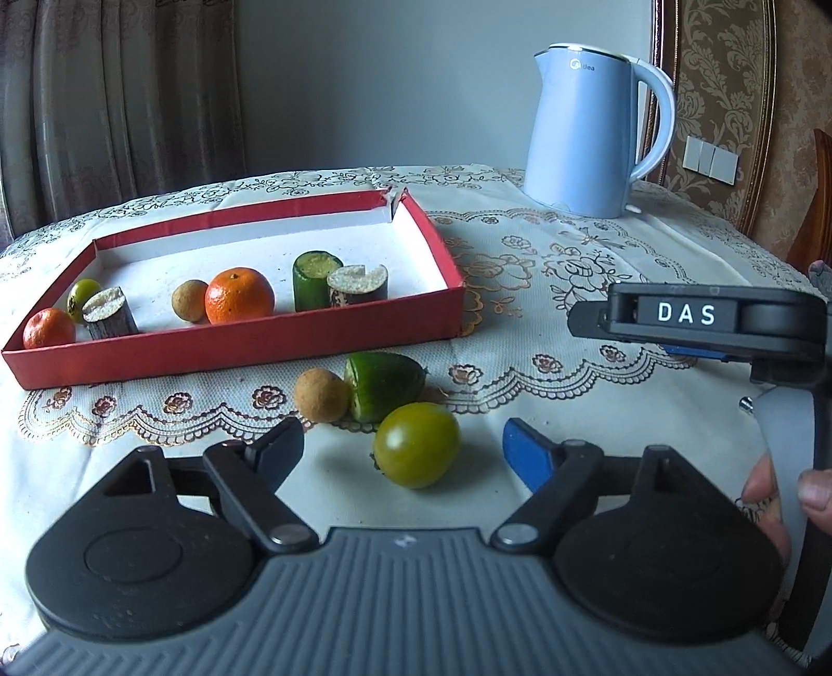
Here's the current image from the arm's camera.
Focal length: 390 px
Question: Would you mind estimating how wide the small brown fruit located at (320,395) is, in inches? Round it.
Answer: Somewhere near 1 in.

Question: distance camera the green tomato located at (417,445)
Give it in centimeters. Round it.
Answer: About 14 cm from the camera.

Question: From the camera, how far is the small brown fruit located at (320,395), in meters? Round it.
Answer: The depth is 0.16 m.

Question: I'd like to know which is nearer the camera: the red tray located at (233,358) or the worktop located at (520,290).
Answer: The red tray, it seems.

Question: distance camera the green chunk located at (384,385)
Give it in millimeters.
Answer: The camera is 169 mm from the green chunk located at (384,385).

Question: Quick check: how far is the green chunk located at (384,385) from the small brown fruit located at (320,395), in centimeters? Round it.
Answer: It's about 3 cm.

